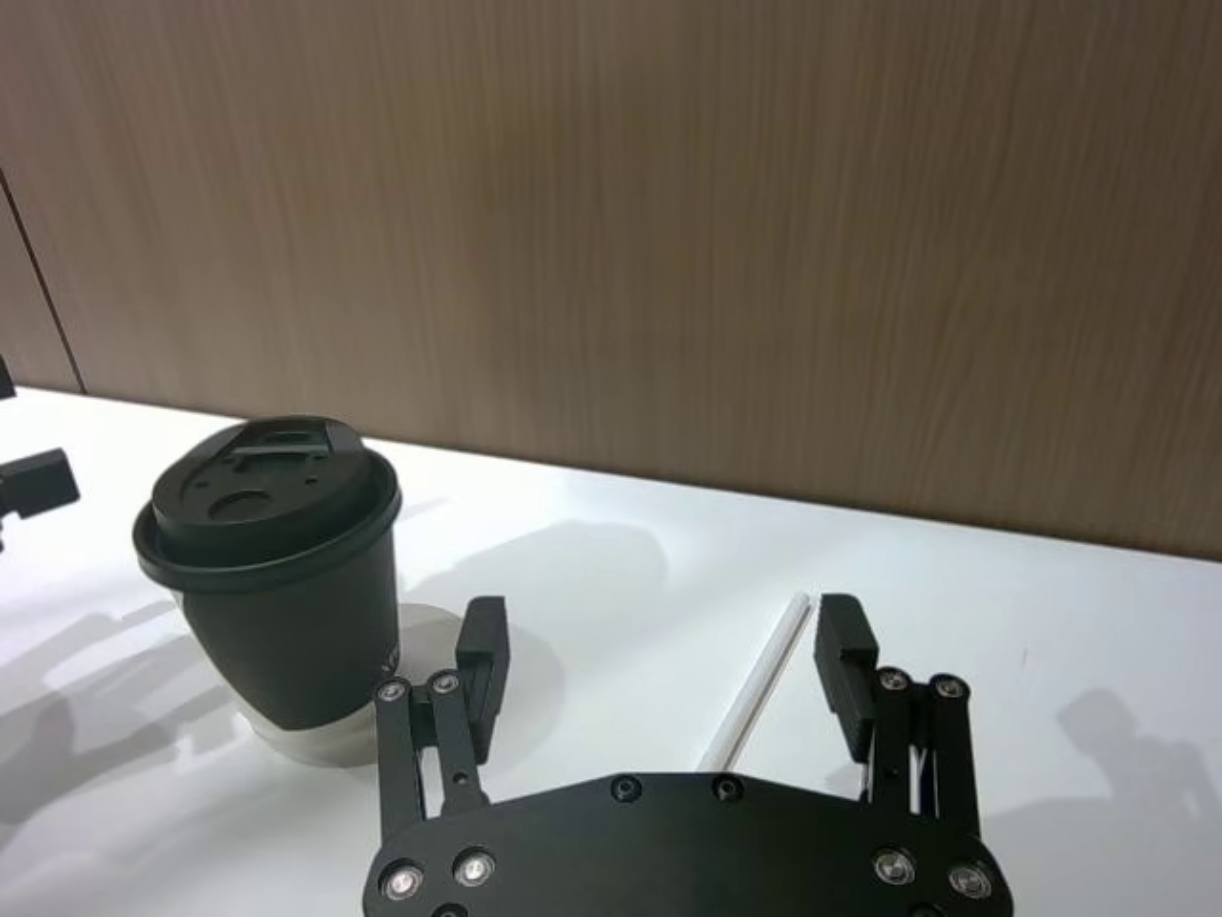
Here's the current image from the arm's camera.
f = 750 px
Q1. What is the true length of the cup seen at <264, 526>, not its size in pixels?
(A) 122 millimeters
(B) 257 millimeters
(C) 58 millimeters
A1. A

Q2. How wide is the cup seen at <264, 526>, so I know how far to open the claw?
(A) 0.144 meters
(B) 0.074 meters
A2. B

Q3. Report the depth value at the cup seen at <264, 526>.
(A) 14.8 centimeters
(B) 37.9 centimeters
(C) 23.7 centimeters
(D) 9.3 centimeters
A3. C

